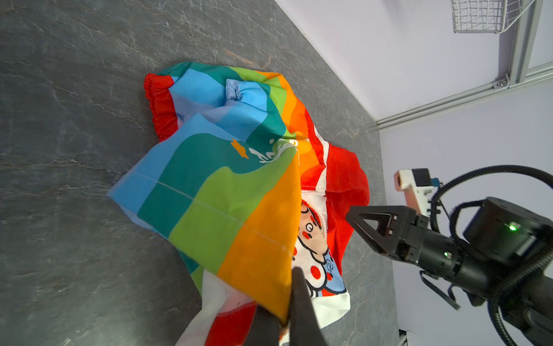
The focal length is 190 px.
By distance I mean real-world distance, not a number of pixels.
The distance of point (x=400, y=42) from point (x=501, y=108) is about forty-two centimetres.
Between point (x=291, y=329) and point (x=483, y=90), the object deeper in the scene is point (x=483, y=90).
The distance from the camera to point (x=501, y=108) is sixty-one centimetres.
Point (x=291, y=329) lies at a distance from point (x=418, y=302) of about eighty-one centimetres.
The camera's distance to point (x=418, y=302) is greater than its distance to point (x=246, y=41) by thirty-one centimetres.
Out of point (x=400, y=42) and point (x=76, y=159), closest to the camera is point (x=76, y=159).
